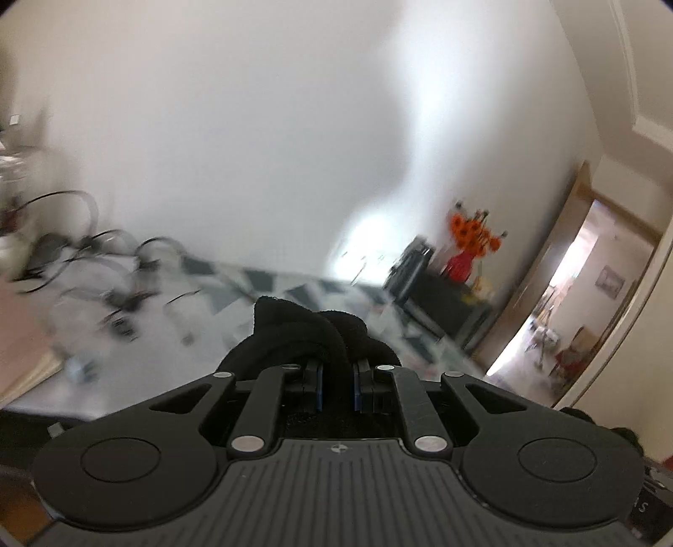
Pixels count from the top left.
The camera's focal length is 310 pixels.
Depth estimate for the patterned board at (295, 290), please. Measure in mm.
934
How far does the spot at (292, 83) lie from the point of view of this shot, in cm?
68.6
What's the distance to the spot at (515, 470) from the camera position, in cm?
4.6
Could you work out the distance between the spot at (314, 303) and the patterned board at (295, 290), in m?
0.070
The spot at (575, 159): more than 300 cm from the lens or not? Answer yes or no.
No
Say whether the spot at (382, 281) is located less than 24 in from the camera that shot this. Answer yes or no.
No
